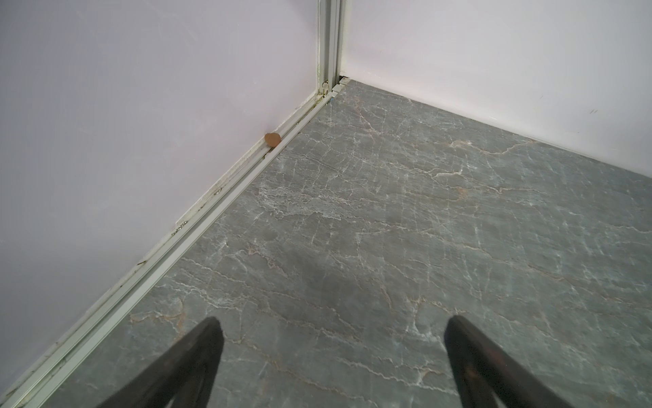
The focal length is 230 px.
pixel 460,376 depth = 8.5 centimeters.
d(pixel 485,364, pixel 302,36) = 40.5 centimeters.
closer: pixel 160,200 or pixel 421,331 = Pixel 421,331.
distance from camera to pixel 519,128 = 36.0 centimeters.
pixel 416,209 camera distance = 25.1 centimeters.
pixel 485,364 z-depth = 7.1 centimeters.
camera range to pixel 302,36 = 34.8 centimeters.
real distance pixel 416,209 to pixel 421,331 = 11.4 centimeters.
